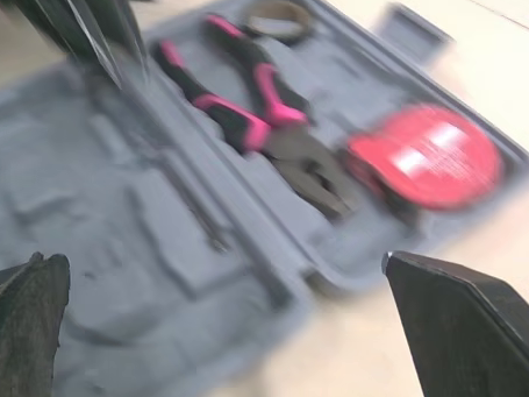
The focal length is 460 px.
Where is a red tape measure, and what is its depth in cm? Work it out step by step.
Position in the image: (427, 153)
Opposite edges: (364, 135), (498, 180)
Apparent size = sqrt((498 - 364)^2 + (180 - 135)^2) = 141 px
Actual size: about 6.3 cm
Depth = focal length * actual size / apparent size = 460 * 6.3 / 141 = 20.6 cm
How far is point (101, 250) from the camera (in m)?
0.204
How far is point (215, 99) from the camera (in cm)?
24.5
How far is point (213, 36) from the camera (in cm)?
28.2
